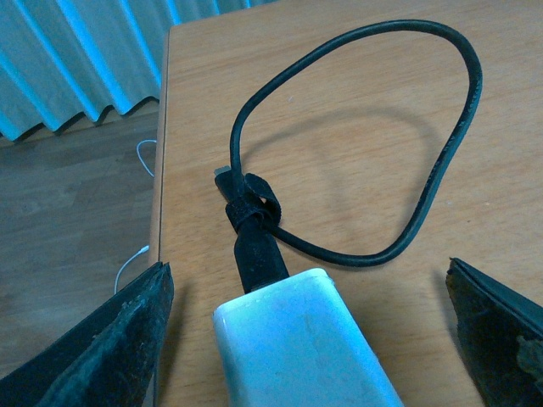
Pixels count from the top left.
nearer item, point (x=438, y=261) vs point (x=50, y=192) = point (x=438, y=261)
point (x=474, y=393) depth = 9.1 cm
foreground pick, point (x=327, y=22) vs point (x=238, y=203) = point (x=238, y=203)
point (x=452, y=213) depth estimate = 13.4 cm
